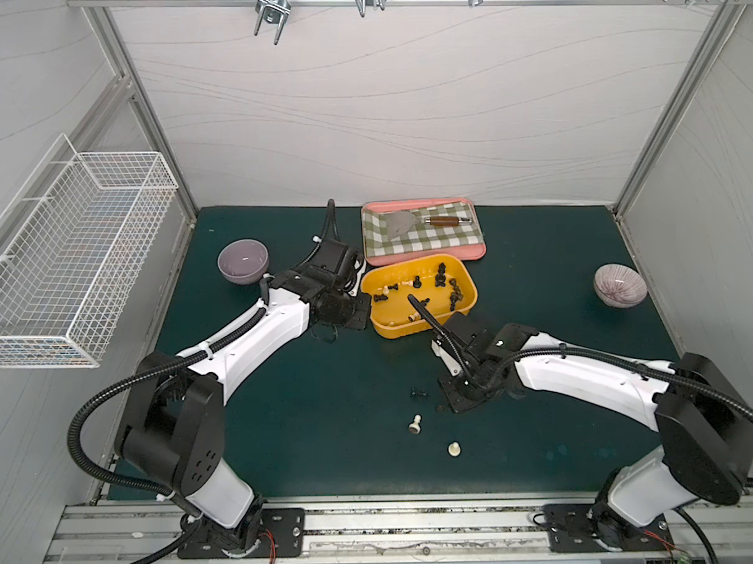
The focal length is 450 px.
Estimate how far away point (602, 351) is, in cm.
54.4
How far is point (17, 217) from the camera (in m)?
0.67
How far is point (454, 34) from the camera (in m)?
0.90
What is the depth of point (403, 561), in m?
0.73
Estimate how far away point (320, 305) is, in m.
0.64
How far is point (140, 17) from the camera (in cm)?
87.3
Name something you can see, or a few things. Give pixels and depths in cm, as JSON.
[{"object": "purple bowl", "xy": [244, 261], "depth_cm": 107.8}, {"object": "pink tray", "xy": [392, 232], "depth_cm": 117.6}, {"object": "pink patterned bowl", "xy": [616, 285], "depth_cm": 106.0}, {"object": "white wire basket", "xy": [49, 279], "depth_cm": 69.6}, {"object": "spatula with wooden handle", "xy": [398, 222], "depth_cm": 119.2}, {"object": "green checkered cloth", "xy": [419, 237], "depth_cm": 116.9}]
